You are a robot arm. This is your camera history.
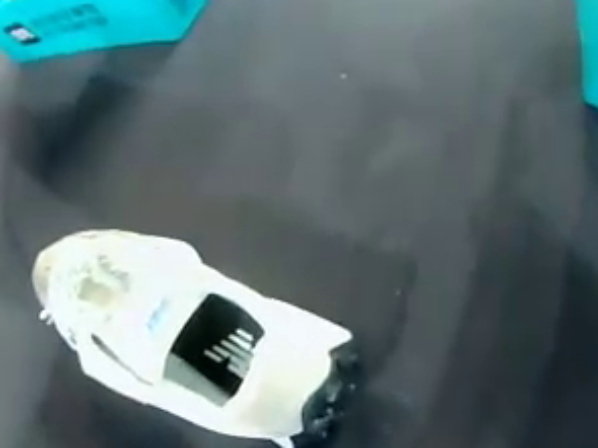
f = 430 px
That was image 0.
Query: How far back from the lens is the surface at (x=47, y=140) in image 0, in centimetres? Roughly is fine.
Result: 48
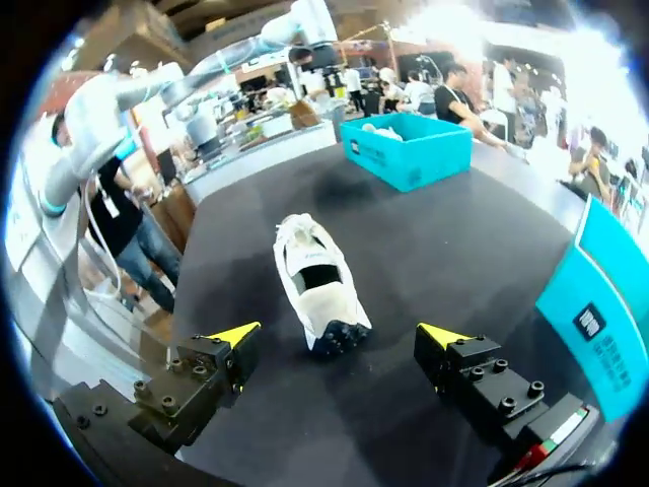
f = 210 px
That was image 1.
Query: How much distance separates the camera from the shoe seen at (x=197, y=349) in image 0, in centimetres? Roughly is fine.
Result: 27
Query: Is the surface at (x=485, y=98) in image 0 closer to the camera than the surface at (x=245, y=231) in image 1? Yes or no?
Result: Yes
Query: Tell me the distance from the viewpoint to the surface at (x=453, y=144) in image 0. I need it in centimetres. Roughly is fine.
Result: 33
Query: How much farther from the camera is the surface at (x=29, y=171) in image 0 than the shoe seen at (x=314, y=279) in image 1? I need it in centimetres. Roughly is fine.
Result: 18
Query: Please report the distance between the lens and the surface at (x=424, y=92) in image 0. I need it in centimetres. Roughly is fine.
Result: 35
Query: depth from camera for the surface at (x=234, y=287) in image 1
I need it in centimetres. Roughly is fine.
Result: 40
